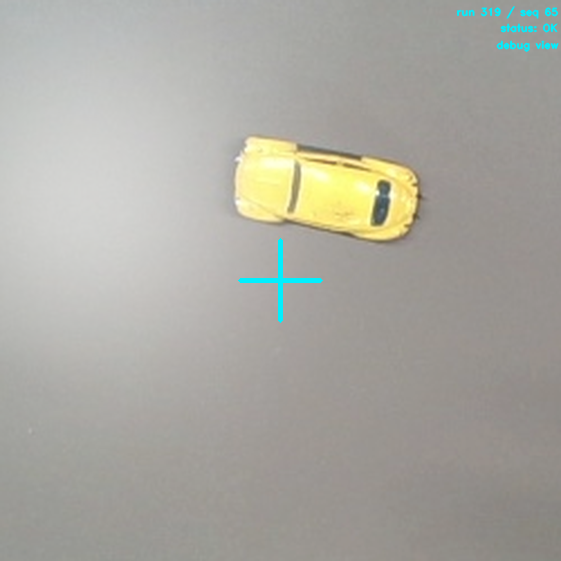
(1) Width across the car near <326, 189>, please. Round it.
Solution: Something like 0.04 m.
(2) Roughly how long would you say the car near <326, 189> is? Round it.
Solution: Approximately 0.11 m.
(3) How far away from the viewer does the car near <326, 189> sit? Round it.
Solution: Estimated at 0.49 m.
